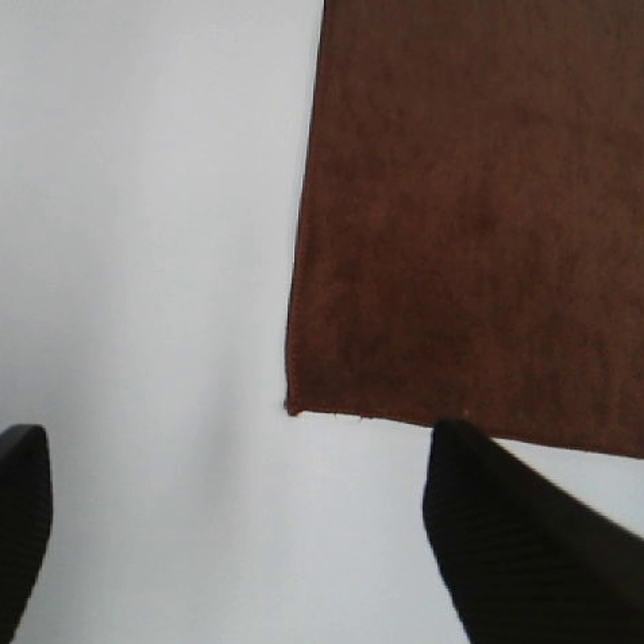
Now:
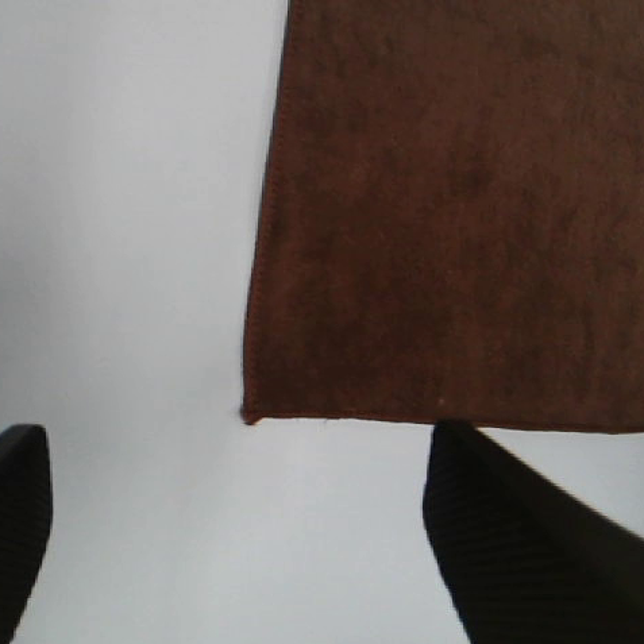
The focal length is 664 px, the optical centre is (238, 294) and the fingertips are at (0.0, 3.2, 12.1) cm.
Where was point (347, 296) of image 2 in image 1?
[375, 312]
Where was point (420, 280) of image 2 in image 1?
[439, 303]
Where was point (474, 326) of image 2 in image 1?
[492, 347]
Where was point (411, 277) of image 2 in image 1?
[430, 300]
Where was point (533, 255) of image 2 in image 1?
[543, 289]
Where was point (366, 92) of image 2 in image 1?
[382, 148]
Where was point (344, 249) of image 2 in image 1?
[370, 272]
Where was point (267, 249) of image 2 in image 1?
[304, 268]
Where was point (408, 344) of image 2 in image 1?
[432, 359]
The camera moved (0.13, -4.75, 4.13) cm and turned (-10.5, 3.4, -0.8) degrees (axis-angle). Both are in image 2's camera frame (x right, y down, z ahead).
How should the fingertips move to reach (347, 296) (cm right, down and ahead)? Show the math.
Match in image 1: (375, 312)
Lens distortion: small
Corrected for the turn = (375, 312) rotated by (10.5, -3.4, 0.8) degrees = (336, 192)
Parallax in y = 192 - 296 = -104 px
Pixels from centre = 192 - 294 = -102 px
Depth = (focal length * move down - pixels from centre * move ahead) / parallax = (664 * (-4.75) - (-102) * 4.13) / (-104) = (-3154 - (-421.26)) / (-104) = -2732.74 / (-104) = 26.3 cm
Right of the camera = (x - centre x) * depth / focal length = (347 - 238) * 26.3 / 664 = 4.3 cm
Down from the camera = (y - centre y) * depth / focal length = (296 - 294) * 26.3 / 664 = 0.1 cm
From the fingertips = (right, down, depth) - fingertips = (4.3, 0.1, 26.3) - (0.0, 3.2, 12.1) = (4.3, -3.1, 14.2) cm
Is that point where the fingertips would close? no
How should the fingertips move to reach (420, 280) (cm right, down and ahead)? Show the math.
Match in image 1: (439, 303)
Lens distortion: small
Corrected for the turn = (439, 303) rotated by (10.5, -3.4, 0.8) degrees = (400, 184)
Parallax in y = 184 - 280 = -96 px
Pixels from centre = 184 - 294 = -110 px
Depth = (focal length * move down - pixels from centre * move ahead) / parallax = (664 * (-4.75) - (-110) * 4.13) / (-96) = (-3154 - (-454.3)) / (-96) = -2699.7 / (-96) = 28.1 cm
Right of the camera = (x - centre x) * depth / focal length = (420 - 238) * 28.1 / 664 = 7.7 cm
Down from the camera = (y - centre y) * depth / focal length = (280 - 294) * 28.1 / 664 = -0.6 cm
From the fingertips = (right, down, depth) - fingertips = (7.7, -0.6, 28.1) - (0.0, 3.2, 12.1) = (7.7, -3.8, 16.0) cm
Is that point where the fingertips would close? no
